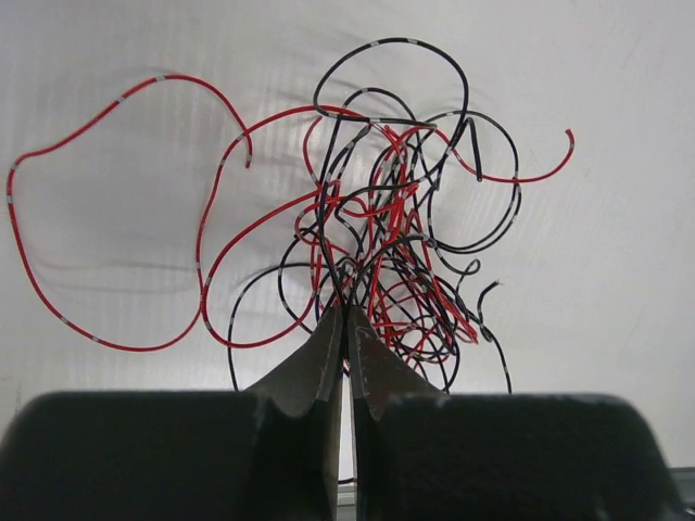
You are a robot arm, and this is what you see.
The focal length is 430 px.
Q1. Please report how much more distance separates the camera from pixel (639, 380) than from pixel (261, 257). [centimetres]
A1. 10.7

Q2. Camera-to-pixel (81, 155) range in centimetres?
A2. 16.3

Q3. camera to pixel (234, 51) distance pls
[centimetres]
A3. 16.3

Q4. Could you estimate how far pixel (526, 278) is from the camera in centimetres?
A4. 24.0

Q5. Ranking pixel (620, 223) and pixel (25, 157) by distance from the camera, which comes out farther?
A5. pixel (620, 223)

Q6. So how far is pixel (234, 51) from pixel (526, 278) in centimetres?
A6. 19.0

Q7. Any idea how far pixel (261, 257) is from pixel (81, 155) in centimetres?
A7. 8.1

